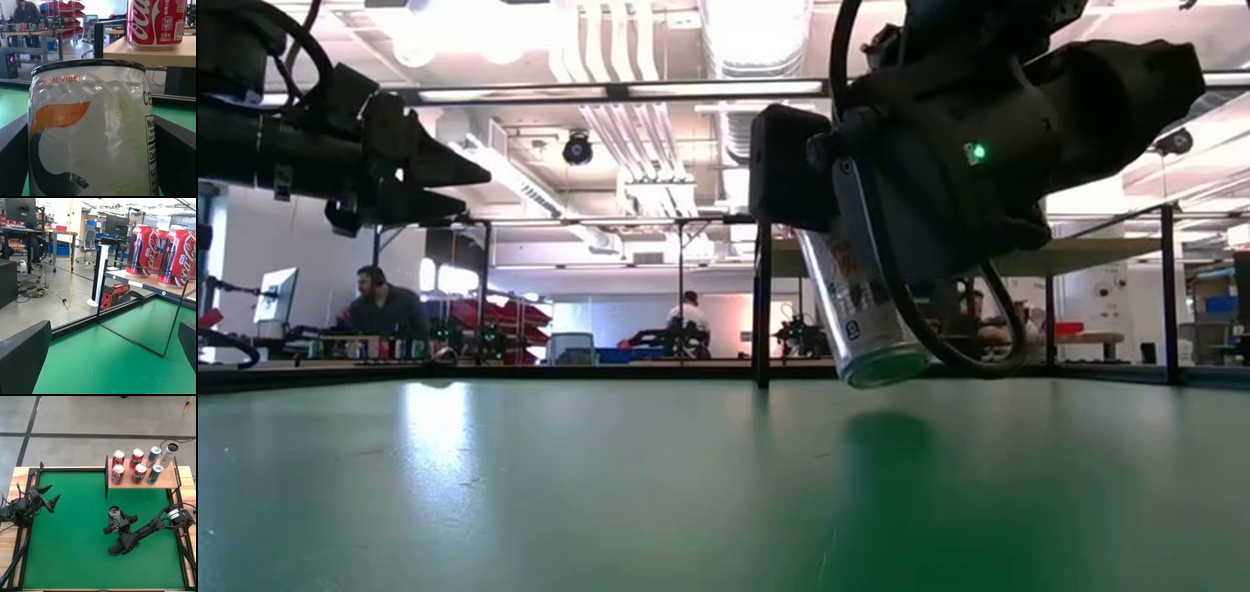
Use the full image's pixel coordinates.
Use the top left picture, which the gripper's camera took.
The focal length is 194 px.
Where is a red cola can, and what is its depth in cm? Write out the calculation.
Location: (159, 12)
Opposite edges: (129, 12), (184, 18)
Apparent span = sqrt((184 - 129)^2 + (18 - 12)^2) = 55 px
Real span: about 5.8 cm
Depth = focal length * real span / apparent span = 194 * 5.8 / 55 = 20.5 cm
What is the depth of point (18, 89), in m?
0.558
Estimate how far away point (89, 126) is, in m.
0.068
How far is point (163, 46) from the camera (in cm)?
21.2
